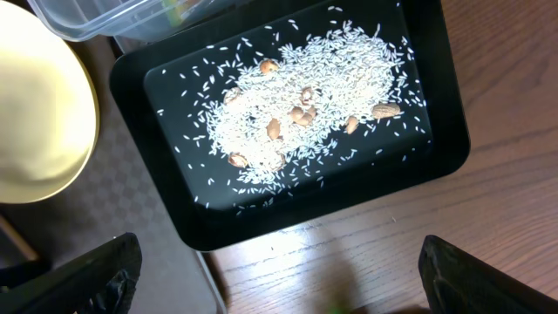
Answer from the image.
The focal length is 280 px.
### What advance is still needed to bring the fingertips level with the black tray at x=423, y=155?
Roughly 186 mm ahead of the tips.

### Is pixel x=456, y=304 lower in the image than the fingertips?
Yes.

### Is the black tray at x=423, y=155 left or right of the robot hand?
I'd say right.

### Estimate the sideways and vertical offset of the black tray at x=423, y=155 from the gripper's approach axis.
You'd move 146 mm to the right and 46 mm down.

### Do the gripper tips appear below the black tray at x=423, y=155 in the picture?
Yes.

